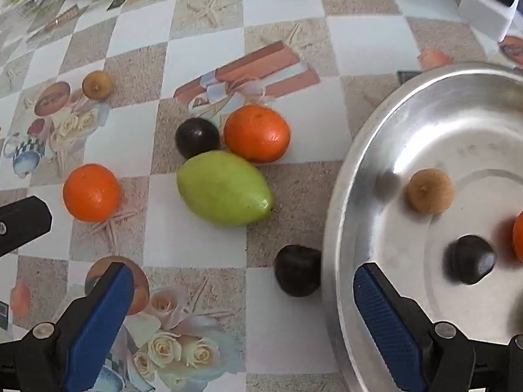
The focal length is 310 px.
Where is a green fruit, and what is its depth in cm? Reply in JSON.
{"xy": [221, 187], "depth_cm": 15.5}
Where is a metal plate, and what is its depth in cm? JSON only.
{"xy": [482, 127], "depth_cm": 16.0}
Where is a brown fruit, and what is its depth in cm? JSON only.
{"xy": [428, 191], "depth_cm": 14.3}
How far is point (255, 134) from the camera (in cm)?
16.3
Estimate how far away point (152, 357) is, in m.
0.164
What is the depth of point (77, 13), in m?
0.312
